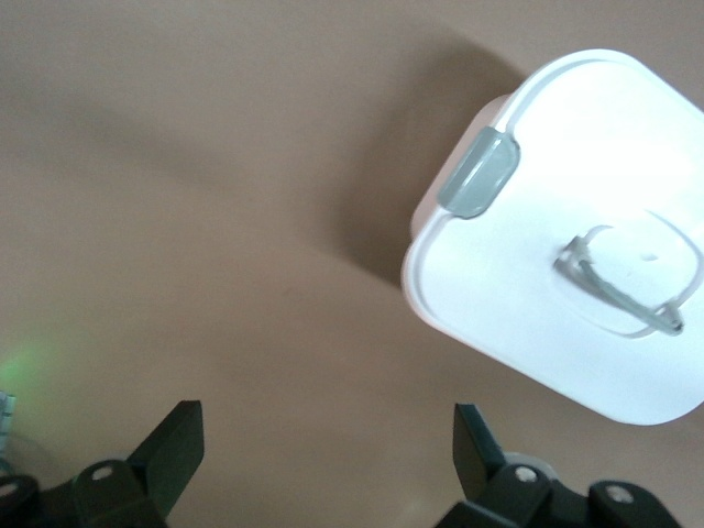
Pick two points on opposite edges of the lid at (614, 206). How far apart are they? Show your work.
Physical size ≈ 25.4 cm
Edges: (527, 374), (674, 91)
Apparent size = √((674 − 527)² + (374 − 91)²) = 319 px
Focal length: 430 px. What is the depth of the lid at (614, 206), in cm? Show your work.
Distance from the camera = focal length × physical size / apparent size = 430 × 25.4 / 319 = 34.2 cm
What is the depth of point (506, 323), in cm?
37.5
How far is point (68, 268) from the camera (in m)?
0.50
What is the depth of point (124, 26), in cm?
40.4
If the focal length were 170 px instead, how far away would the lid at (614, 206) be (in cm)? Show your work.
Distance from the camera = focal length × physical size / apparent size = 170 × 25.4 / 319 = 13.5 cm
